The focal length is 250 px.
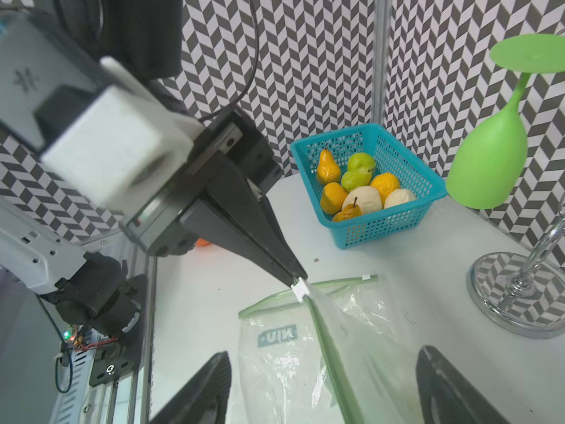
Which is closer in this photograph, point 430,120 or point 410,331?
point 410,331

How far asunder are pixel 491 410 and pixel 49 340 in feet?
2.205

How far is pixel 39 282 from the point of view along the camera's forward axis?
1.245ft

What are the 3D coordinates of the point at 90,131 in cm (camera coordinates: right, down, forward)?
(-5.6, -2.2, 7.7)

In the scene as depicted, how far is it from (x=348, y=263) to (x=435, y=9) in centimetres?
51.9

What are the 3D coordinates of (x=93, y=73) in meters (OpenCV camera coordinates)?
(-0.056, -0.039, 0.079)

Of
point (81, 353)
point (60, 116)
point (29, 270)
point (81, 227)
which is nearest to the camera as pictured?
point (60, 116)

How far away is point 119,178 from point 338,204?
1.733 feet

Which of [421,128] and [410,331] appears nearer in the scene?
[410,331]

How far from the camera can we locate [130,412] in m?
0.373

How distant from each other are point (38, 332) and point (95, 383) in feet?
0.669

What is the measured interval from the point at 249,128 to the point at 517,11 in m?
0.485

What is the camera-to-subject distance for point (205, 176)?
0.153m

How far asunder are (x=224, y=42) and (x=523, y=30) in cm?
53.5

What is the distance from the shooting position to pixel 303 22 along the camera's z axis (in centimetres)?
57.3

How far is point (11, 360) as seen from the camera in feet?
1.562

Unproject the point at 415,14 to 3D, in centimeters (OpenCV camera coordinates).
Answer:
(30.1, -41.7, 54.0)

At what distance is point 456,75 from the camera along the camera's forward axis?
48.2 cm

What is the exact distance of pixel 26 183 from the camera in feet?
1.971

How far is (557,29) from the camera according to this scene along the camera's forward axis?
31.7 cm

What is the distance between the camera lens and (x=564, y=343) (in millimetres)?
329

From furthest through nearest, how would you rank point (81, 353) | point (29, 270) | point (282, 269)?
point (81, 353) > point (29, 270) > point (282, 269)

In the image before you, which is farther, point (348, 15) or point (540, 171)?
point (348, 15)
